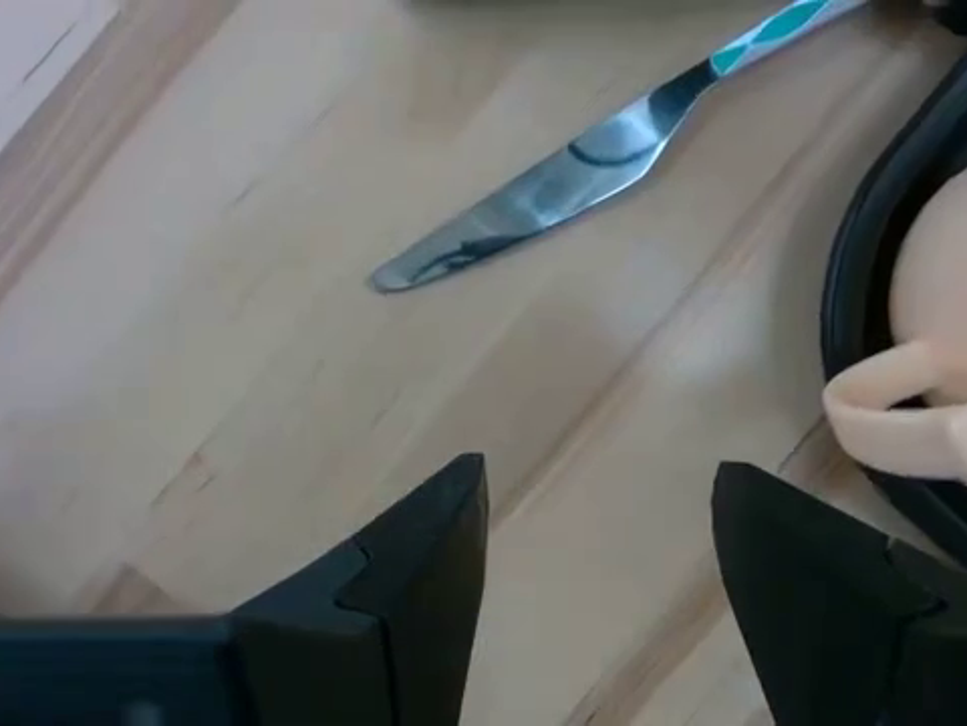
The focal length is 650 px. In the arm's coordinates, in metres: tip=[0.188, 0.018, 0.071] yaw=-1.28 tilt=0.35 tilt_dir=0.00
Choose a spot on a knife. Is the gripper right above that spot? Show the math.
Knife: at (536, 192)
Where the gripper would land: (548, 432)
Gap right in the picture ~ -0.003 m
Gap up in the picture ~ 0.068 m
Picture right, in the arm's axes = (cos(yaw), sin(yaw)) = (cos(-1.28), sin(-1.28)) = (0.287, -0.958)
Picture up, in the arm's axes = (-sin(yaw), cos(yaw)) = (0.958, 0.287)
Move = gap right * picture right + gap up * picture up = -0.003 * (0.287, -0.958) + 0.068 * (0.958, 0.287) = (0.064, 0.022) m
Goal = tip + move = (0.188, 0.018) + (0.064, 0.022) = (0.252, 0.040) m
Length of the move = sqrt(0.064**2 + 0.022**2) = 0.068 m
Lined up (within 0.02 m)? 0.068 >= 0.02, so no
